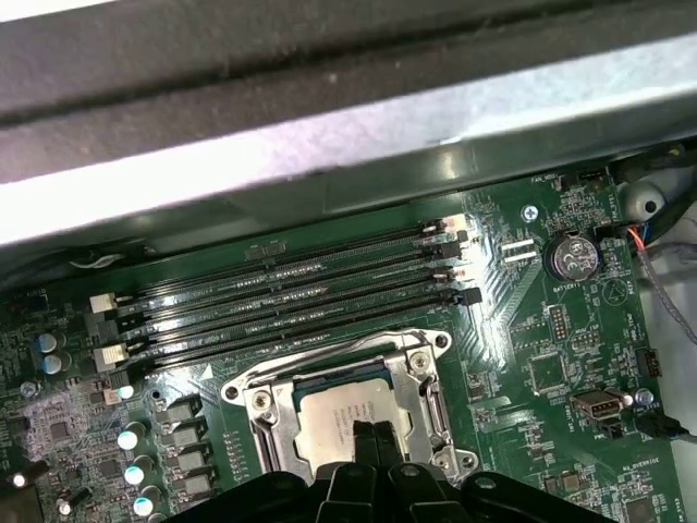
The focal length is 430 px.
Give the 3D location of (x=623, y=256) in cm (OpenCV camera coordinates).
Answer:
(12.7, -0.5, 19.7)

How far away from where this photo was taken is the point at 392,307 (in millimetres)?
188

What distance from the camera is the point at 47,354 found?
7.07 inches

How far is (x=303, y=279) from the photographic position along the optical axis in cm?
18.6

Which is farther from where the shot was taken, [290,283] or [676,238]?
[676,238]

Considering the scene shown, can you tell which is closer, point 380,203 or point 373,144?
point 373,144

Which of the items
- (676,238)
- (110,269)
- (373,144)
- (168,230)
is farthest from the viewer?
(676,238)

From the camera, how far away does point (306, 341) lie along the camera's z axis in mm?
186

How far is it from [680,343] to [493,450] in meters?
0.11

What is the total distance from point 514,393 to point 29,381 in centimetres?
21.0

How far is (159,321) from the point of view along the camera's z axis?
0.597 feet

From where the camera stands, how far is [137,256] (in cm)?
18.2

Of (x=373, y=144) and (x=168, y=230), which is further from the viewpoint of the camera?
(x=168, y=230)

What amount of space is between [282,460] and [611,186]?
0.19 metres

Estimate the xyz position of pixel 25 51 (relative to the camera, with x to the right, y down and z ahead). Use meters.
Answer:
(-0.028, -0.018, 0.036)

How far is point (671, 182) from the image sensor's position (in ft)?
0.71

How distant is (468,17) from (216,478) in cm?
19.9

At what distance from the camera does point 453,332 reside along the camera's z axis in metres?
0.19

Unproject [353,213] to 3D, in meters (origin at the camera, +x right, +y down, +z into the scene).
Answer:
(0.002, -0.023, 0.186)

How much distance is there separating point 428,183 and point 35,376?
0.600ft

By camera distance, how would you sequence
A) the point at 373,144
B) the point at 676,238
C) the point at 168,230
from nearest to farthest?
the point at 373,144 < the point at 168,230 < the point at 676,238

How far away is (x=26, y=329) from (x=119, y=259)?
0.176ft

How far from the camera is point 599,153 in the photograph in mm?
184
